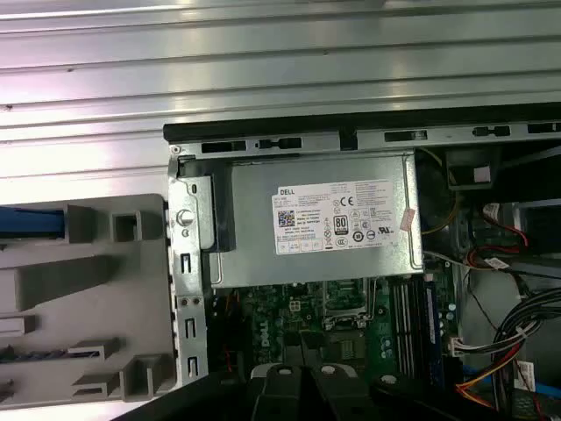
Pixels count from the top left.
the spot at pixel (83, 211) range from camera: 353mm
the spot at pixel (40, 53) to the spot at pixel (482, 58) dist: 499mm
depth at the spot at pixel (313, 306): 356mm
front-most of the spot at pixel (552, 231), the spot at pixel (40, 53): the spot at pixel (552, 231)
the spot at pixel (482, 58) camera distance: 394mm
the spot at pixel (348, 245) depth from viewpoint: 220mm
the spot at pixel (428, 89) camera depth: 391mm
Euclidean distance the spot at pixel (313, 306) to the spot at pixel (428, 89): 273mm
